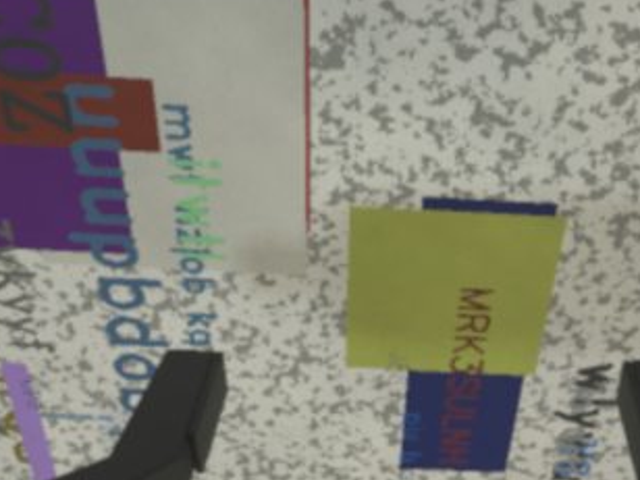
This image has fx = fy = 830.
* **distance from camera to point column 202, row 50:** 15.8 cm
* **d(point column 562, row 352, point column 202, row 50):** 10.9 cm
* **point column 98, row 424 z-depth:** 22.5 cm
* **viewer distance to point column 489, row 291:** 18.7 cm
* **point column 562, row 352 camera range:** 19.6 cm
* **point column 123, row 123 camera distance:** 16.9 cm
* **Euclidean point column 123, row 123–point column 489, row 291:** 8.7 cm
